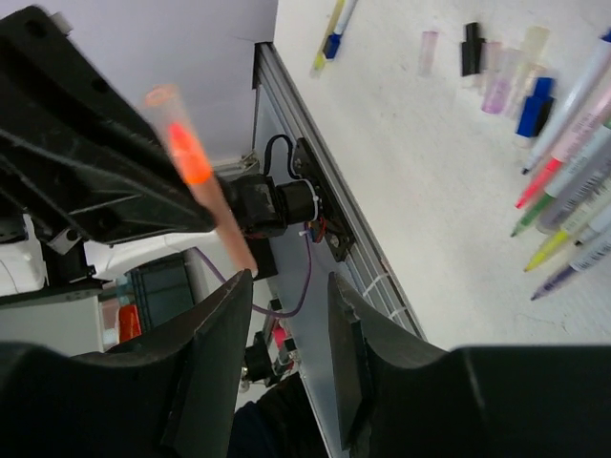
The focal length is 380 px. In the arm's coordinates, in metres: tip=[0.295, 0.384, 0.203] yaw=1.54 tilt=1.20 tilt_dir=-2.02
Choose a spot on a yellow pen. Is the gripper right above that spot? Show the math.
Yellow pen: at (567, 234)
Going straight down, the gripper lands at: (582, 208)
Offset right in the picture: about -0.003 m
Offset up in the picture: about -0.019 m
Picture right, in the arm's axes = (cos(yaw), sin(yaw)) = (cos(1.54), sin(1.54)) = (0.031, 1.000)
Picture up, in the arm's axes = (-sin(yaw), cos(yaw)) = (-1.000, 0.031)
Move = offset right * picture right + offset up * picture up = -0.003 * (0.031, 1.000) + (-0.019) * (-1.000, 0.031) = (0.019, -0.004) m
Target = tip + move = (0.295, 0.384) + (0.019, -0.004) = (0.314, 0.380) m
Distance to move = sqrt(0.019^2 + (-0.004)^2) = 0.019 m
Lined up (within 0.02 m)? 0.019 < 0.02, so yes
